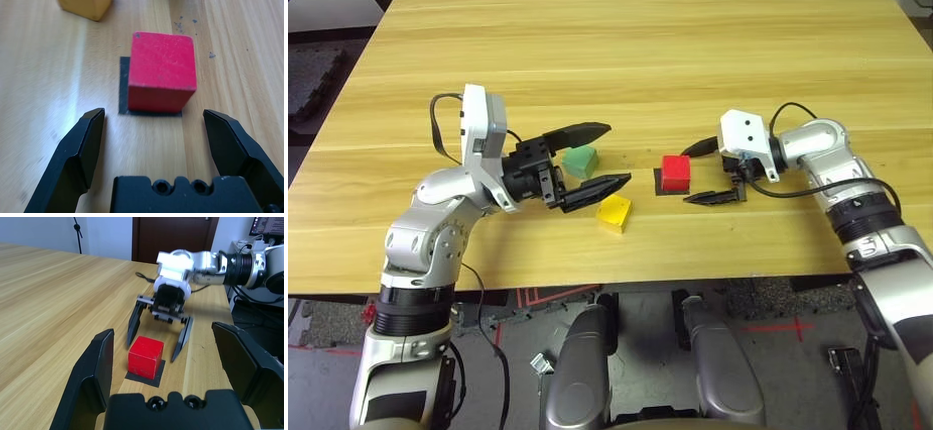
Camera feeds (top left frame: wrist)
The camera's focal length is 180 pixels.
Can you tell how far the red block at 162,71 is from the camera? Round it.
About 0.11 meters.

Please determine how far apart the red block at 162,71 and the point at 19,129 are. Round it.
About 0.11 meters.

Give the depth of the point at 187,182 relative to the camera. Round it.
About 0.06 meters.

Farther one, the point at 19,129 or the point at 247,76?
The point at 247,76.

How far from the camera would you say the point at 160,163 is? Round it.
About 0.12 meters.

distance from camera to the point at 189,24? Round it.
About 0.18 meters.

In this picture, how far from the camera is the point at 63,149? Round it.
About 0.08 meters.

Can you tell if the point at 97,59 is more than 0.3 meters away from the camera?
No.

